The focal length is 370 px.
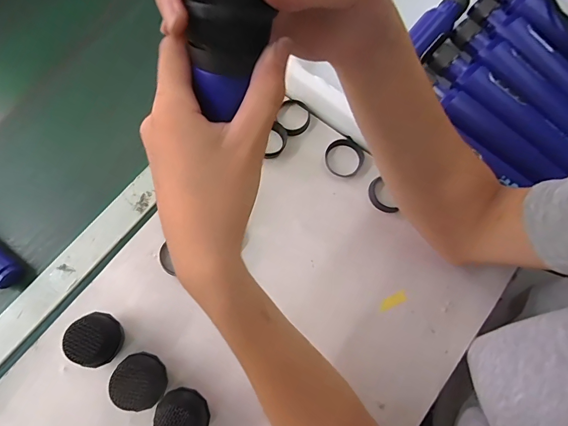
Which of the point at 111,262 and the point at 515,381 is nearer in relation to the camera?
the point at 515,381

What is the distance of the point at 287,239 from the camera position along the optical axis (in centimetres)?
41.0

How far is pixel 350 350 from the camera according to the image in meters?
0.395

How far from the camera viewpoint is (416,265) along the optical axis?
0.416m

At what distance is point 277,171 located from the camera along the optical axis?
0.430 meters

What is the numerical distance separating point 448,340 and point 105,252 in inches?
14.80

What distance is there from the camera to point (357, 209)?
16.79 inches

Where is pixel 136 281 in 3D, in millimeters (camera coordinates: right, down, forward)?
(-156, 73, 377)

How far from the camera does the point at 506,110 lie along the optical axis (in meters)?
0.418

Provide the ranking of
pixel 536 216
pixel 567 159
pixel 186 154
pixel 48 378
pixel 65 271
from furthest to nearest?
1. pixel 567 159
2. pixel 65 271
3. pixel 48 378
4. pixel 536 216
5. pixel 186 154

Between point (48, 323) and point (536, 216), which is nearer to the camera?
point (536, 216)

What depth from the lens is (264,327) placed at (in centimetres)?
22.2

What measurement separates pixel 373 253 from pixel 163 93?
0.301m

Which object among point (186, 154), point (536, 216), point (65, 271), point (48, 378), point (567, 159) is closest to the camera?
point (186, 154)

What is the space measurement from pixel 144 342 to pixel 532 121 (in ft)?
1.534

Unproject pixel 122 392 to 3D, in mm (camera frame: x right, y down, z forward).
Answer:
(-140, 155, 308)

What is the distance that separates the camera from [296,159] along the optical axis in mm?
437

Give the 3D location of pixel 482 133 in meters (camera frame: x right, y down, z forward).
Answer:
(0.206, -0.084, 0.410)

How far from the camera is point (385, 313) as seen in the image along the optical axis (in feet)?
1.333

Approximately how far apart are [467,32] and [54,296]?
21.39 inches

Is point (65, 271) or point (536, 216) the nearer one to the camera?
point (536, 216)

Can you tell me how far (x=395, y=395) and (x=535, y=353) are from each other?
0.423 feet

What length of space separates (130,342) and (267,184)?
22.3 cm
